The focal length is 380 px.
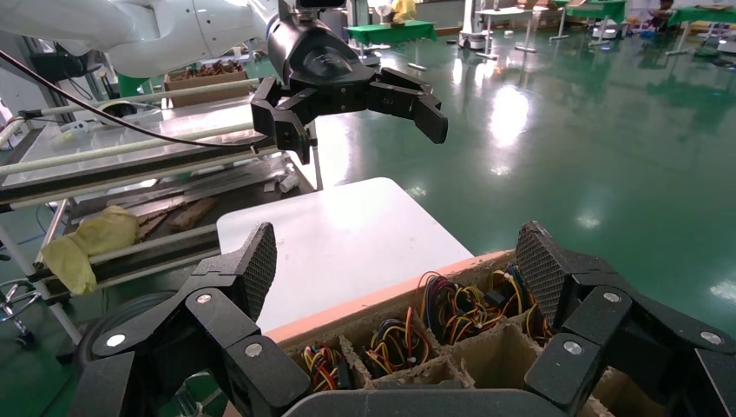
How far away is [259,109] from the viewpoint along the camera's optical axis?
1.011 ft

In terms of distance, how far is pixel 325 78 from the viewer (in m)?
0.35

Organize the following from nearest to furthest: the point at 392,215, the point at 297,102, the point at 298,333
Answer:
1. the point at 297,102
2. the point at 298,333
3. the point at 392,215

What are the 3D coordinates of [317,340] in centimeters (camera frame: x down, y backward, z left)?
(14.6, -43.1, 6.1)

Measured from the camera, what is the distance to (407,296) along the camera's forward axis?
18.64 inches

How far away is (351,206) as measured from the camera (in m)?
1.16

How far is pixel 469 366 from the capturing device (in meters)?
0.45

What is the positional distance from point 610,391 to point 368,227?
28.74 inches

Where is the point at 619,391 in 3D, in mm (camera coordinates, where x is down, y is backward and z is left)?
(203, -425, -282)

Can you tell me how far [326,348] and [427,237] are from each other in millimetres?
639

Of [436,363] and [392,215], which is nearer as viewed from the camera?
[436,363]

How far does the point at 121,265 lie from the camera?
1479 millimetres

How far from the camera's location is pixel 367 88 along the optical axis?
0.36 meters

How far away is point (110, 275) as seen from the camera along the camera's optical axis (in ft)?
4.80

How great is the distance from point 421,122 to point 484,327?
0.27 metres

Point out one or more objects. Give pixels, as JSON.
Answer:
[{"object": "white table", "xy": [348, 234]}]

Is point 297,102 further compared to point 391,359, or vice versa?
point 391,359

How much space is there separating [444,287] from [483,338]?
74 millimetres
